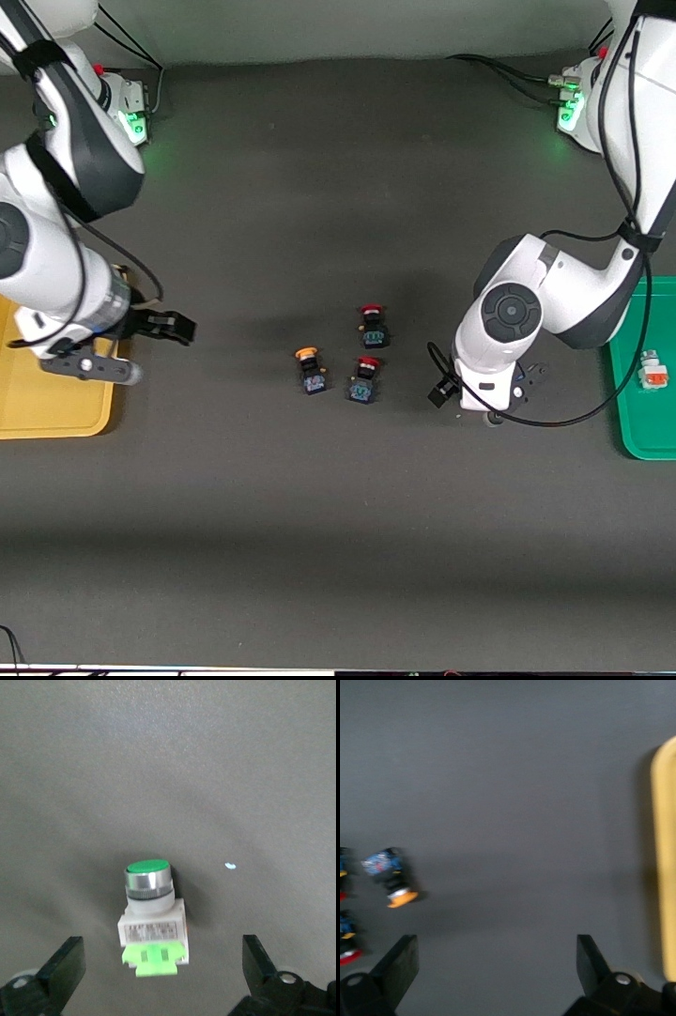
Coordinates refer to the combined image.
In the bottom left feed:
Prompt: For the fingers to point straight at the green-capped button located at 151,917, how much horizontal and vertical travel is needed in cm? Leave out the unit. Count right and down as positive.
Response: [-0.6, -2.6]

